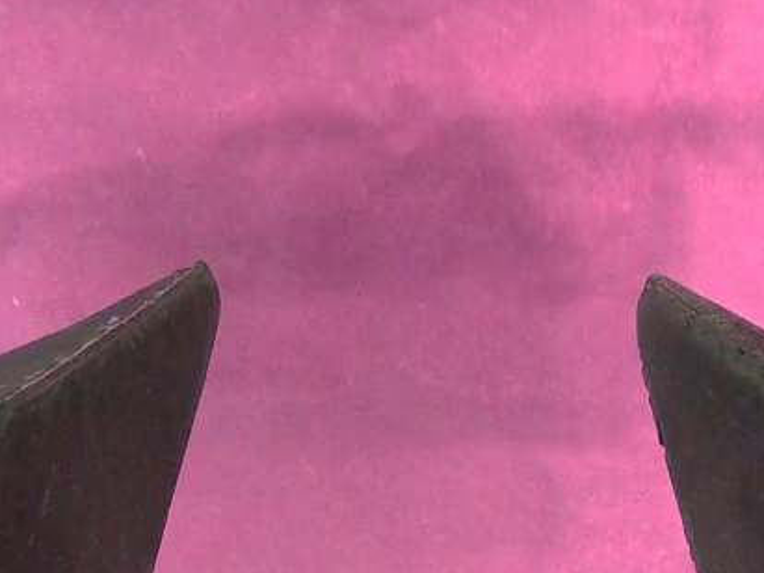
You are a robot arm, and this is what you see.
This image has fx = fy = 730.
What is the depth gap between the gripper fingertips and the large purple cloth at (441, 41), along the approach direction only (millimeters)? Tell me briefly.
Estimated 52 mm.

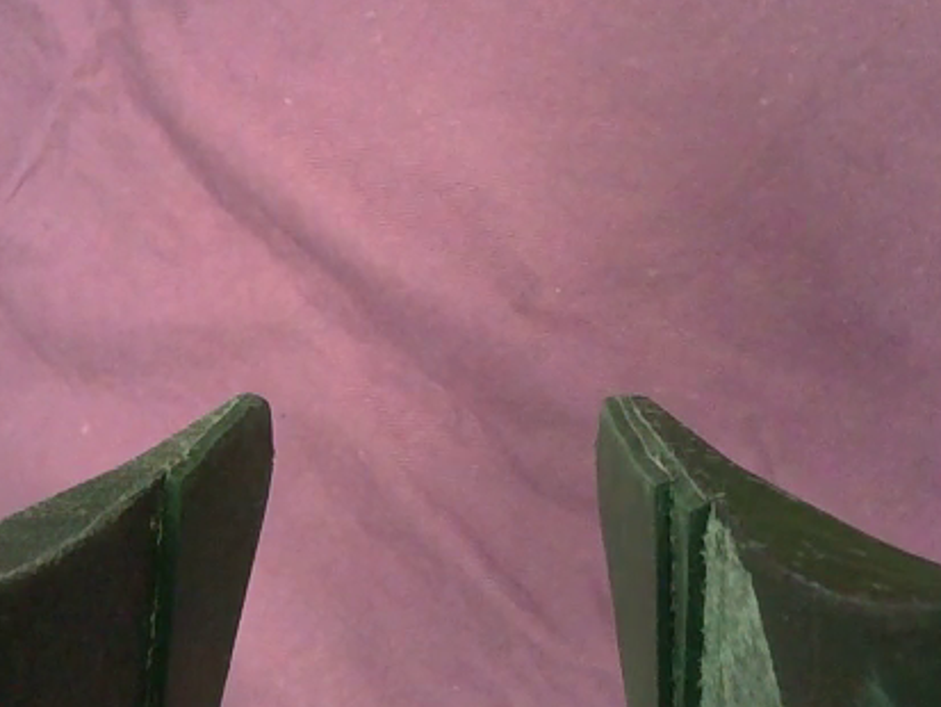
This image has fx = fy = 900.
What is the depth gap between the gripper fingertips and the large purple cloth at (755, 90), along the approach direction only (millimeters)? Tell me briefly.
Estimated 94 mm.

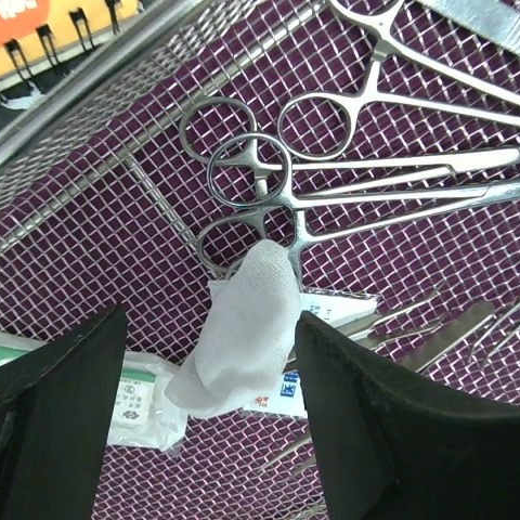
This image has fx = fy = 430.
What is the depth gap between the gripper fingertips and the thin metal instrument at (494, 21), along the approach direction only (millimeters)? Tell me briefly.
Estimated 67 mm.

